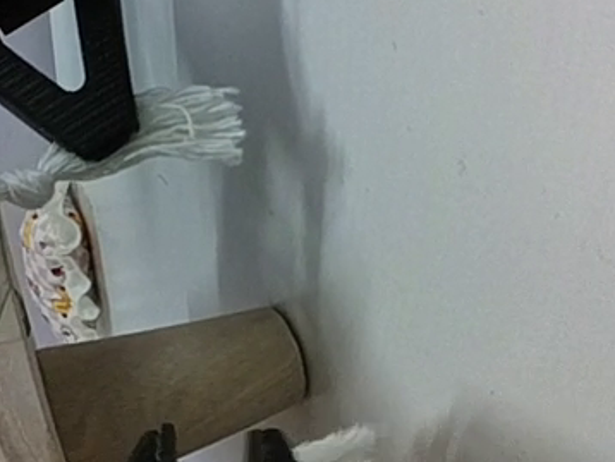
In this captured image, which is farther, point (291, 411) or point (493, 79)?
point (291, 411)

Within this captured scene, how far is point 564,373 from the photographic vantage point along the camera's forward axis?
0.10 m

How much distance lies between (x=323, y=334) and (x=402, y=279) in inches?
1.91

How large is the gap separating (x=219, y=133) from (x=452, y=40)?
55 millimetres

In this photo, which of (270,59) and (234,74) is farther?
(234,74)

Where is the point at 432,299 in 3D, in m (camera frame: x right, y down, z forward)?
(0.027, 0.015, 0.125)

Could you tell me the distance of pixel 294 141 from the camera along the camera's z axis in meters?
0.16

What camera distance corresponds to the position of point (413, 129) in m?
0.12

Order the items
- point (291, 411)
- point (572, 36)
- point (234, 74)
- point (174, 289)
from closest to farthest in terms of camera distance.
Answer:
point (572, 36)
point (234, 74)
point (291, 411)
point (174, 289)

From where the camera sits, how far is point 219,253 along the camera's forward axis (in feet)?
0.79

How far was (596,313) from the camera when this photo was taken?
0.289ft

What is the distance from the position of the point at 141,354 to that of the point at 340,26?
0.368ft

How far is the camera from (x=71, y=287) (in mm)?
584

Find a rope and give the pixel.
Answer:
(351, 454)

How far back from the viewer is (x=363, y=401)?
6.41 inches

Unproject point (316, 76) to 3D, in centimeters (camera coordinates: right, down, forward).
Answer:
(0.3, -3.8, 14.3)

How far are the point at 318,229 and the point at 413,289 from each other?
4.0 cm

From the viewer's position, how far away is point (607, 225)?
83mm
